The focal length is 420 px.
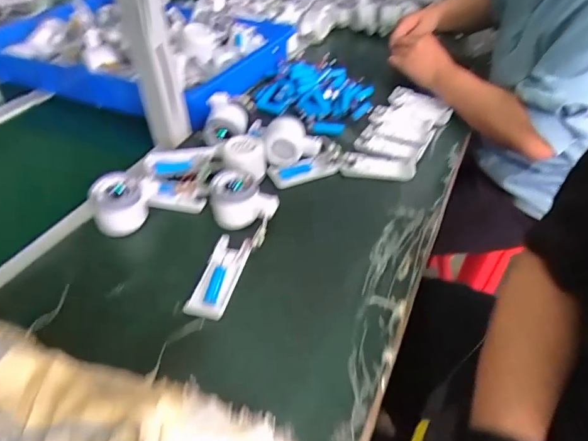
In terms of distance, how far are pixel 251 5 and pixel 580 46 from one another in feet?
2.54

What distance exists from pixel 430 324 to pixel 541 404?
258mm

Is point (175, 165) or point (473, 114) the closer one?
point (175, 165)

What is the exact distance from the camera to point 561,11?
2.069ft

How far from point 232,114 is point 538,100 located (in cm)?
44.9

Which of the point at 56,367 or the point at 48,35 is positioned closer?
the point at 56,367

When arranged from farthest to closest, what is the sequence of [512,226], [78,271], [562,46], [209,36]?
[512,226], [209,36], [562,46], [78,271]

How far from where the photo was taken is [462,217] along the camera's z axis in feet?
3.10

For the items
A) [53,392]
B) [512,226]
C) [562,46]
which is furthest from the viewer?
[512,226]

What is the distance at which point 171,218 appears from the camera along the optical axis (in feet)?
1.84

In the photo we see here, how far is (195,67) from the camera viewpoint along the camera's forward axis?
2.430 feet

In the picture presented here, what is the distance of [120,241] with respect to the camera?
53.1 centimetres

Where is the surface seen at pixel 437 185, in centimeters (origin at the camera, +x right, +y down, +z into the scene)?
(21.6, -5.2, 62.1)

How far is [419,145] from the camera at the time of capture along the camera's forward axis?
2.173ft

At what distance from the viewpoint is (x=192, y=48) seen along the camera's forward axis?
772 millimetres

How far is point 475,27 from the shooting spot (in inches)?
36.83

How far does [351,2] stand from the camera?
3.446 ft

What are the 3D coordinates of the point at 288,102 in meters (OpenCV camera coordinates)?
(-0.010, -0.214, 0.766)

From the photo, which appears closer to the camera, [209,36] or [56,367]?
[56,367]

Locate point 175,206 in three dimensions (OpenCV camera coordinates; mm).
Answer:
(-160, -19, 564)

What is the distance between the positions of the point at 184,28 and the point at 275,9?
12.26 inches

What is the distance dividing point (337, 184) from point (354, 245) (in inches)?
4.43

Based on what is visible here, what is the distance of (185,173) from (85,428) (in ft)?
1.40
